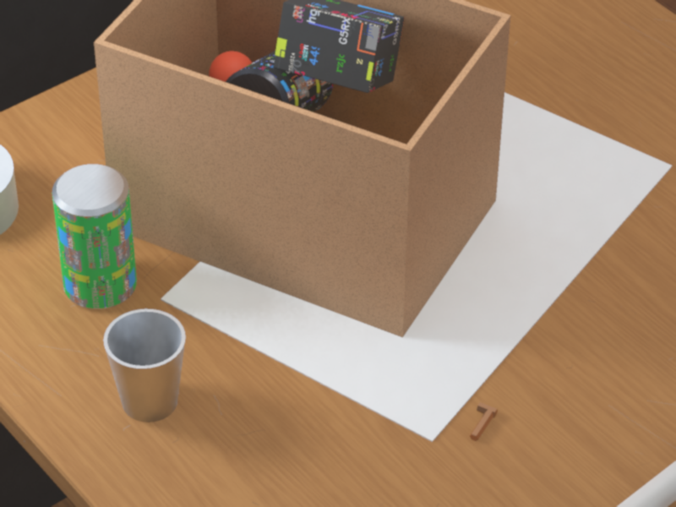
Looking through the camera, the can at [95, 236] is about 1.82m away.
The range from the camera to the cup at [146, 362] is 1.81m.
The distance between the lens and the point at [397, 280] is 1.82m.
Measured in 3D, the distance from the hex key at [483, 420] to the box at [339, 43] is 0.35m.
